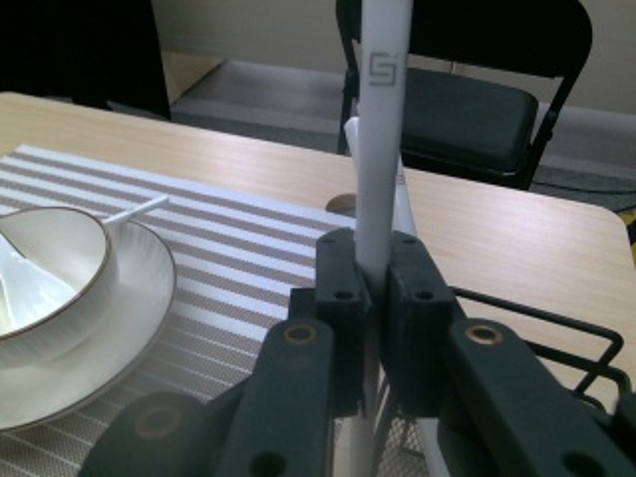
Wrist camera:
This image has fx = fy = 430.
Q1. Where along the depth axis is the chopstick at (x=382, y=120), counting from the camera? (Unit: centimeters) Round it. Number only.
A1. 8

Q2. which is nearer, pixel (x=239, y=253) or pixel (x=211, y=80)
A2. pixel (x=239, y=253)

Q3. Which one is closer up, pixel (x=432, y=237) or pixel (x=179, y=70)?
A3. pixel (x=432, y=237)

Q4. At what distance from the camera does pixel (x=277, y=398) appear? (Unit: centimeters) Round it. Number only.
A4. 6

